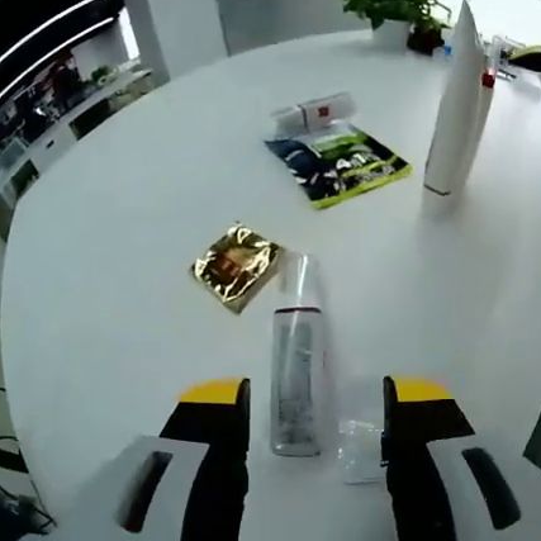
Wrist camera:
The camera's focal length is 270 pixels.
Which way would a fan aimed from the green packet at (341, 162) at the gold sachet at (237, 265) push the air, left or right as seen by the camera?
Left.
From the camera's viewpoint, on which side of the gold sachet at (237, 265) is the green packet at (341, 162) located: right or left?
Right.
Ranked by vertical place in the image, with rank 1 nearest the top edge, which of the green packet at (341, 162) or the gold sachet at (237, 265) has the lower-numbered rank?
The green packet.
